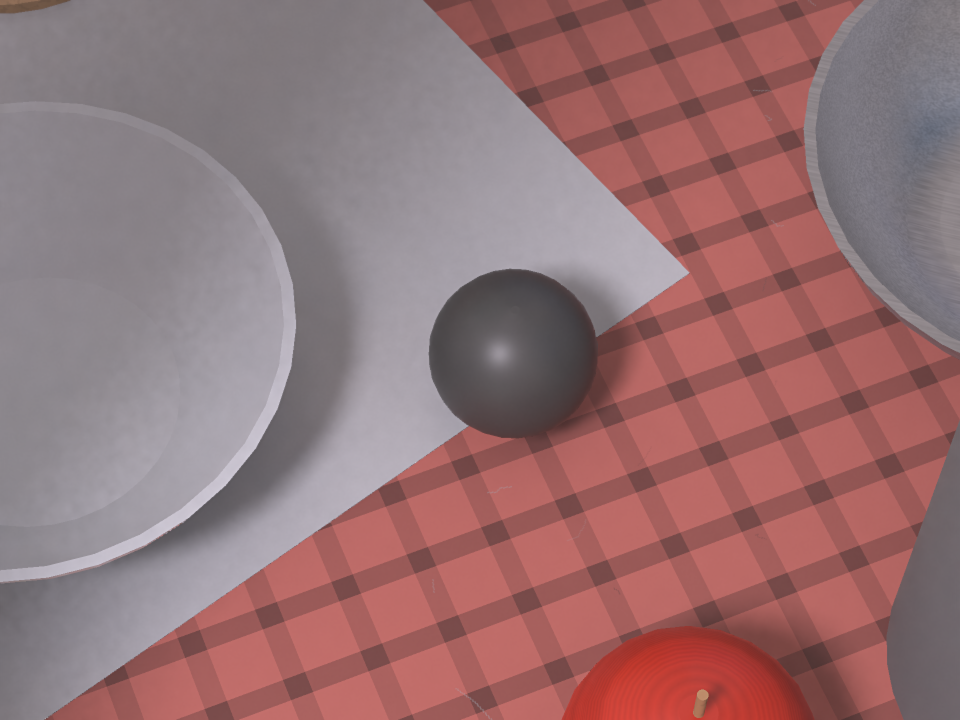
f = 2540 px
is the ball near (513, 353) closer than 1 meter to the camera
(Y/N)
Y
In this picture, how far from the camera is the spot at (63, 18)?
around 0.719 meters
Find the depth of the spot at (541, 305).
around 0.624 meters
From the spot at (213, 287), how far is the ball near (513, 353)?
around 0.086 meters
